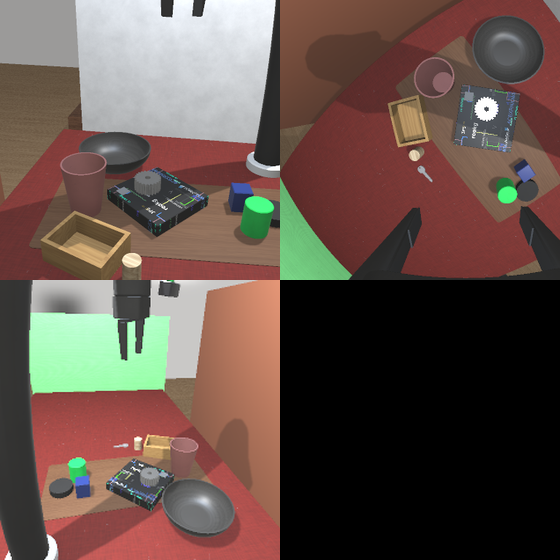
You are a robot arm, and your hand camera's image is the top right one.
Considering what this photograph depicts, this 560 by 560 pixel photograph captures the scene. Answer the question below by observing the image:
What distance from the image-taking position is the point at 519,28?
1.132 ft

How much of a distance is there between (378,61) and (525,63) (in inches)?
14.77

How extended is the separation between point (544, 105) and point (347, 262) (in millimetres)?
942

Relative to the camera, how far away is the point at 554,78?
0.359 meters

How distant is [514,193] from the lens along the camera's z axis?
387 millimetres

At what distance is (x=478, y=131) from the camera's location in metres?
0.416

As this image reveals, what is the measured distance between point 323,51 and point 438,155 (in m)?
0.562

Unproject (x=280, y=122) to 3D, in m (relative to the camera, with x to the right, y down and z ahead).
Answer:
(-0.726, -0.073, 0.822)

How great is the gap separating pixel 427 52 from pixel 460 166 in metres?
0.295

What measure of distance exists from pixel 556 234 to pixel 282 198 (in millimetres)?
1051

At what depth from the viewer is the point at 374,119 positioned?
1.700 feet

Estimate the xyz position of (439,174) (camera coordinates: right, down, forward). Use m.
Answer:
(0.049, 0.087, 0.491)

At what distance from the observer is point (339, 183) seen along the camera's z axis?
60.7 cm

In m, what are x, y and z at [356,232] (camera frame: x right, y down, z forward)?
(-0.245, 0.327, 0.634)

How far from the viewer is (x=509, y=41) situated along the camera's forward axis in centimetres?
37.3

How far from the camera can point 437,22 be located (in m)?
0.420

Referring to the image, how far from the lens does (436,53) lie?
435 mm
